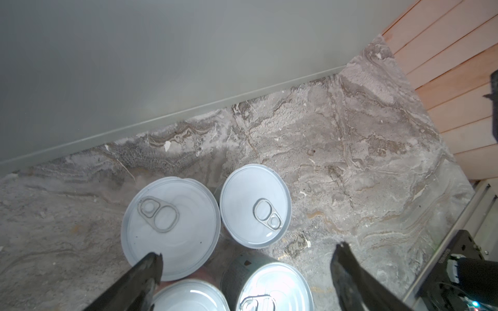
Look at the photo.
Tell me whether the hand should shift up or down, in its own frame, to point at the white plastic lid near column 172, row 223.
down
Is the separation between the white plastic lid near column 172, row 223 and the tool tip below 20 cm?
yes
